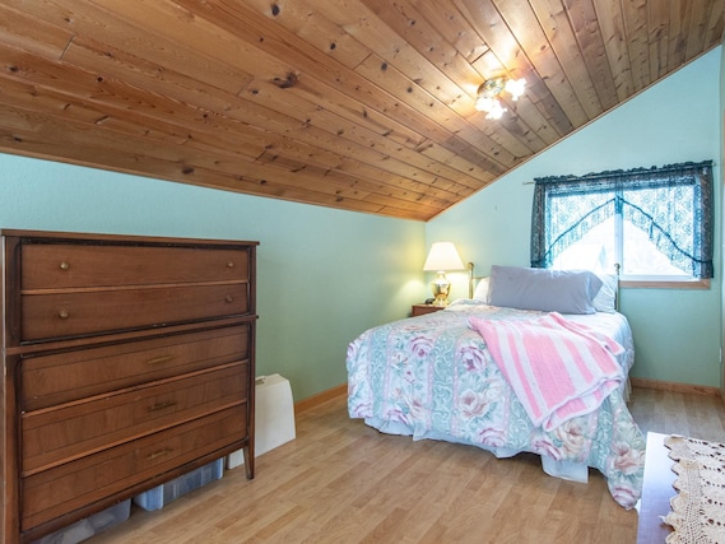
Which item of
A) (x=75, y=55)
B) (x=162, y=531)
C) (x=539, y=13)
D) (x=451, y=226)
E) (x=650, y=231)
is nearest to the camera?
(x=75, y=55)

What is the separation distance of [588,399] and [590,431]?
14 centimetres

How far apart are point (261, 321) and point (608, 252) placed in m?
2.95

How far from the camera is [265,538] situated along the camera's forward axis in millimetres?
1700

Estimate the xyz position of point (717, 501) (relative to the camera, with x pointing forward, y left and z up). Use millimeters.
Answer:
(817, -641, -414)

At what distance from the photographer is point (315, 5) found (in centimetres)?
168

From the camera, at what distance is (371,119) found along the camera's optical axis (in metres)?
2.51

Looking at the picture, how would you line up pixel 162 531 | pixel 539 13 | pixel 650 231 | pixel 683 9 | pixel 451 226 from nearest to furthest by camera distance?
pixel 162 531
pixel 539 13
pixel 683 9
pixel 650 231
pixel 451 226

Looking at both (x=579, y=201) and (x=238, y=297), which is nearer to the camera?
(x=238, y=297)

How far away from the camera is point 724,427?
2774 mm

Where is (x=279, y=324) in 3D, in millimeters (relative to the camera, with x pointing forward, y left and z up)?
(2955, 544, -343)

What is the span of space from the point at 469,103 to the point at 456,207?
1817 millimetres

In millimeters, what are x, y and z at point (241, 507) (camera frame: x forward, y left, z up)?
(1910, 515, -1001)

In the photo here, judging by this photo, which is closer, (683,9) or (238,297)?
(238,297)

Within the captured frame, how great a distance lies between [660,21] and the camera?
2.71 m

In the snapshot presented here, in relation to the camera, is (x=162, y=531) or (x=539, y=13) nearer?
(x=162, y=531)

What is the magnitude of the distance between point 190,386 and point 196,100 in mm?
1183

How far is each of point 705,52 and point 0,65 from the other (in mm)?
4385

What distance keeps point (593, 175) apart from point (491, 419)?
256 cm

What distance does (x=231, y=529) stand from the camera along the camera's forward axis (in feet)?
5.76

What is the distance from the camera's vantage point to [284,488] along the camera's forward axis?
2072 millimetres

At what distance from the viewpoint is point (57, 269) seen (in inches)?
56.1

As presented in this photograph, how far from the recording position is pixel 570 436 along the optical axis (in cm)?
211
